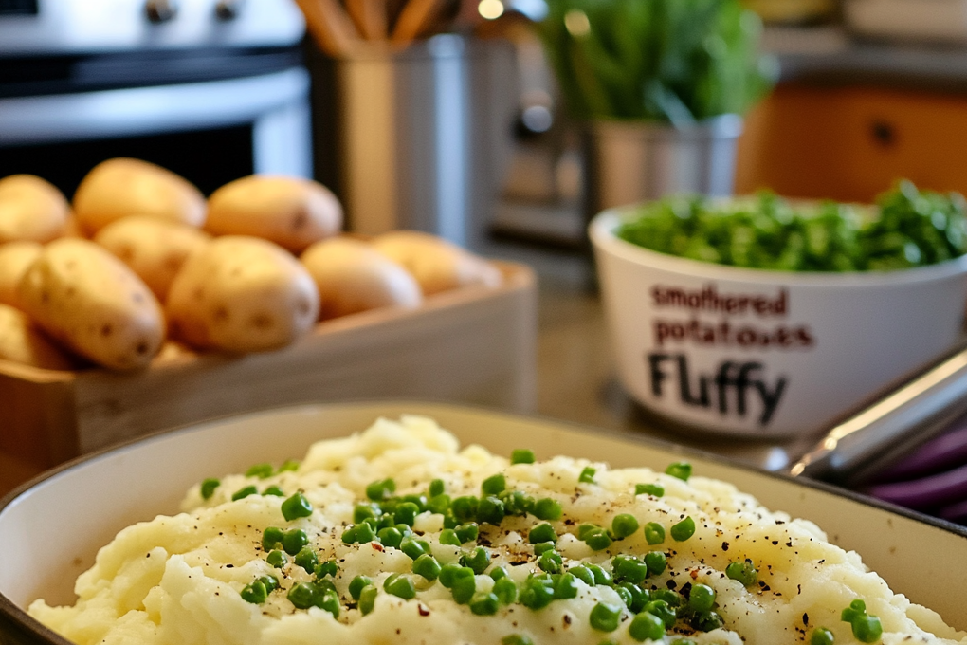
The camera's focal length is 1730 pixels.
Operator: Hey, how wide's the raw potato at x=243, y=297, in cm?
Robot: approx. 6.2 centimeters
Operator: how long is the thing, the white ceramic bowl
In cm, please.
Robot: approx. 15.9 centimeters
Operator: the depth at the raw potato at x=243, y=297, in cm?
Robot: approx. 70.3 centimeters
